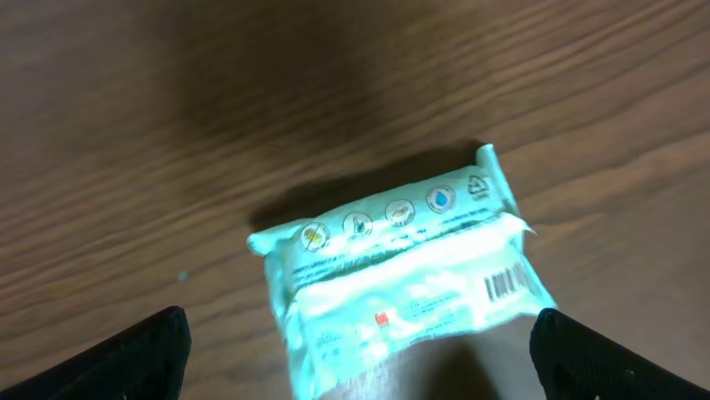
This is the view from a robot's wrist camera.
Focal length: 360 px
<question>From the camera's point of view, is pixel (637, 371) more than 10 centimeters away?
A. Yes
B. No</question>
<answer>B</answer>
